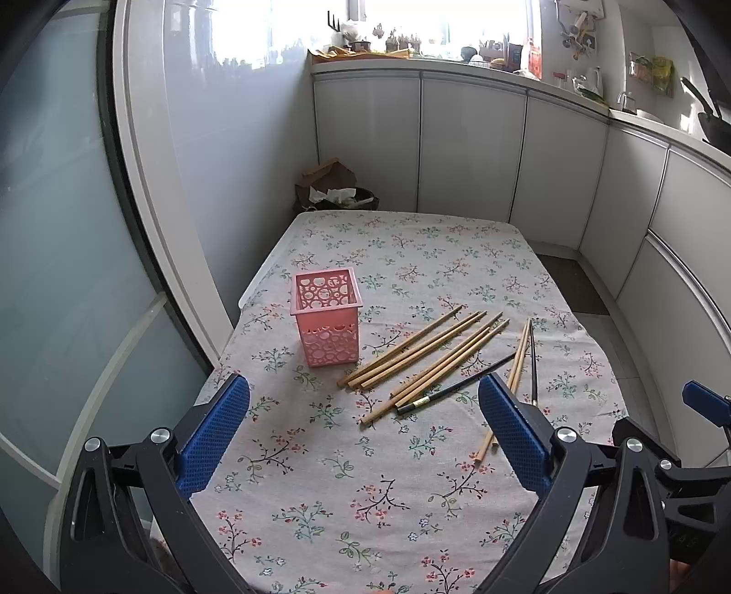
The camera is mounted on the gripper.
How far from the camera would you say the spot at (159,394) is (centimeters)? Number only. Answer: 26.7
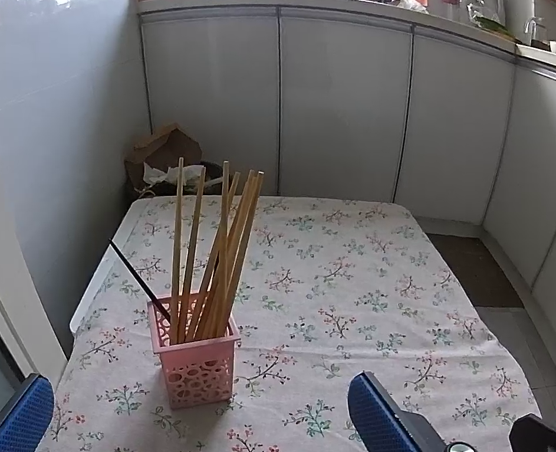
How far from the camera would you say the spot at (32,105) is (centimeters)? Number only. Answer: 46.7
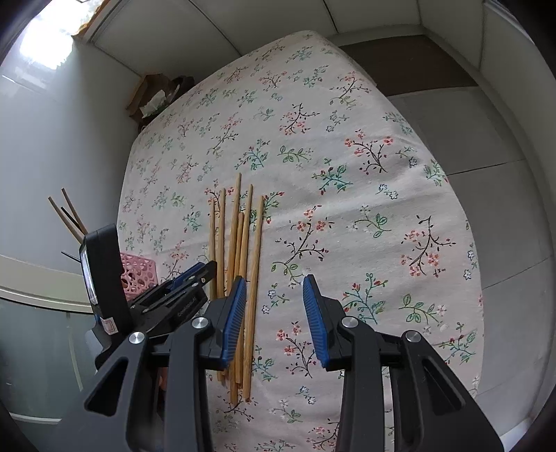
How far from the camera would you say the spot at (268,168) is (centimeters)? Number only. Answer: 25.6
